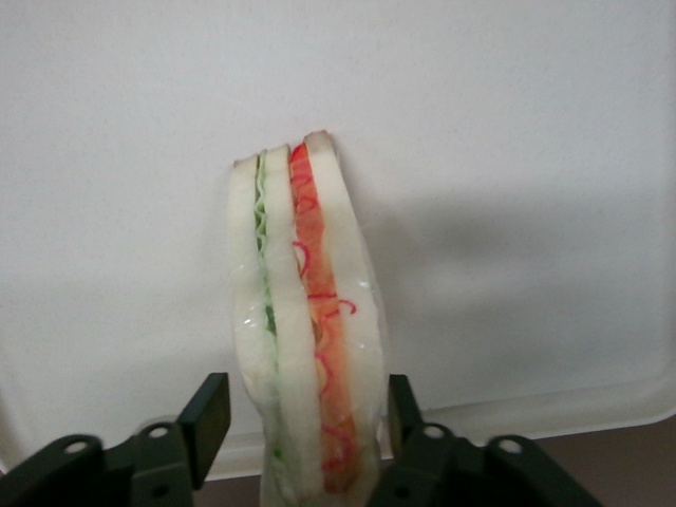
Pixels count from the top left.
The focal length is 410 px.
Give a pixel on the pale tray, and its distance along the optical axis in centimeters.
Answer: (x=507, y=158), 19cm
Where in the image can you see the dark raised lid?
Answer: I'd need a view that shows the dark raised lid, and this one doesn't.
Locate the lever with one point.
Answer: I can't see the lever here.
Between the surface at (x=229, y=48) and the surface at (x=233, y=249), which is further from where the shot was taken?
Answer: the surface at (x=229, y=48)
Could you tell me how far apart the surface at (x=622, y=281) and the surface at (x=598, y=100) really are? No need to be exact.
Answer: 9cm
